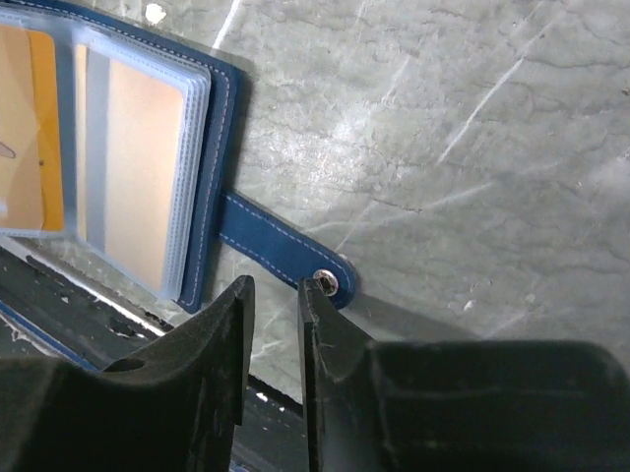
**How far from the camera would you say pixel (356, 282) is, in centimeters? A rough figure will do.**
15 centimeters

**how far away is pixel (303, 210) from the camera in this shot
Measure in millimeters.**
147 millimeters

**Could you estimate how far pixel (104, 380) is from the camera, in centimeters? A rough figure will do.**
4 centimeters

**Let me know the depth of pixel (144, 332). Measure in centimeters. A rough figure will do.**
21 centimeters

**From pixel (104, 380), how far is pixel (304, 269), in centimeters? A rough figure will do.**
11 centimeters

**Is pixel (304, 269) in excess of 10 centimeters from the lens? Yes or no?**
yes

